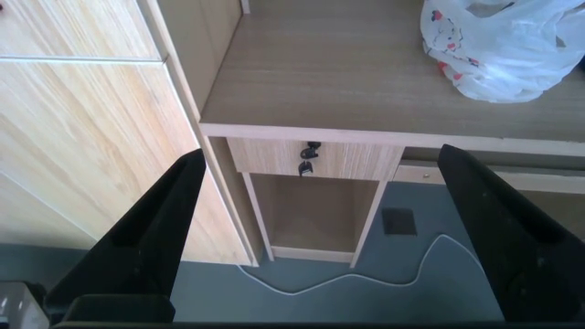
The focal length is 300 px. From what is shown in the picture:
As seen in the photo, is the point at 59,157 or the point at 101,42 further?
the point at 59,157

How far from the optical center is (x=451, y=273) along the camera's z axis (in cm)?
102.7

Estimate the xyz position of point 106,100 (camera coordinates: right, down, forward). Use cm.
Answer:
(-28.3, -10.5, 45.3)

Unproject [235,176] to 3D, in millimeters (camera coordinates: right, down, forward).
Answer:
(-126, 14, 656)

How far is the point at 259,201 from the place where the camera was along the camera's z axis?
2.463 feet

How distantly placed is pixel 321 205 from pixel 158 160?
62.5cm

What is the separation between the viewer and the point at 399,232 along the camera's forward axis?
3.633ft

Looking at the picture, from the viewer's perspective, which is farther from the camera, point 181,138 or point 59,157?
point 59,157

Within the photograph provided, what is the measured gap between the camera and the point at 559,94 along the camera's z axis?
475mm

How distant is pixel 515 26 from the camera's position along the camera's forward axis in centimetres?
36.9

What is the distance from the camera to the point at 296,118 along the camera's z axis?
464 millimetres

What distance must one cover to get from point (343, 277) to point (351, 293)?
0.059m

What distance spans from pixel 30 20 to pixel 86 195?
483 millimetres

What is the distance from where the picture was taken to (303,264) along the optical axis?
3.531 feet

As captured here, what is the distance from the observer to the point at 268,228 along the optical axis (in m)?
0.904

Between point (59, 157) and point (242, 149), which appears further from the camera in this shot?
point (59, 157)

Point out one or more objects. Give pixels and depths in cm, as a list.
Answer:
- bag [503, 46]: 38.4 cm

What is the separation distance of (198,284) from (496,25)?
107.0cm
